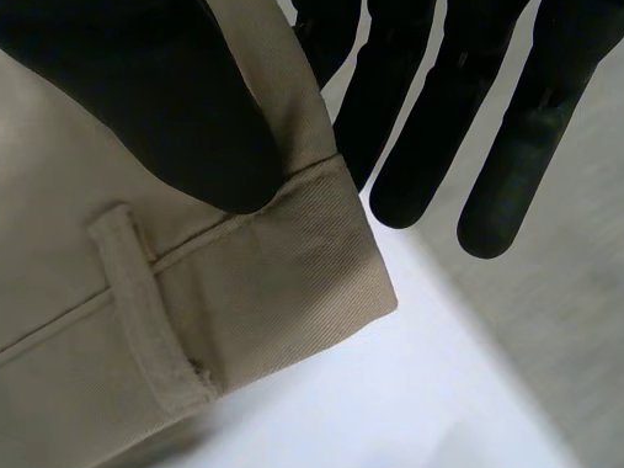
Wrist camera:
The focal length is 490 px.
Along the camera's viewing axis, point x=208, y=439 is 28 centimeters out.
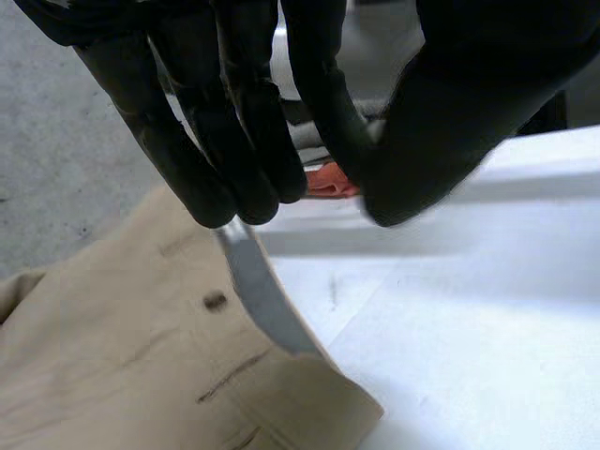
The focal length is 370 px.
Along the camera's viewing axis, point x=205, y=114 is 12 centimeters out.
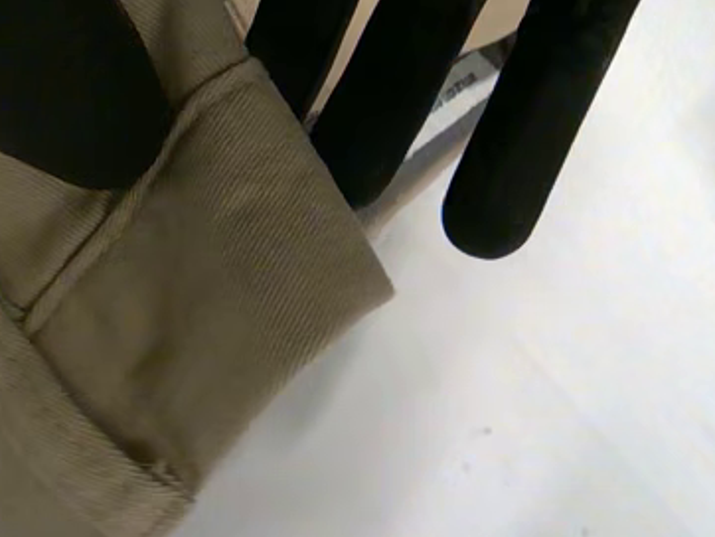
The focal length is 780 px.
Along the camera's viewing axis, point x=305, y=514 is 19 centimeters out.
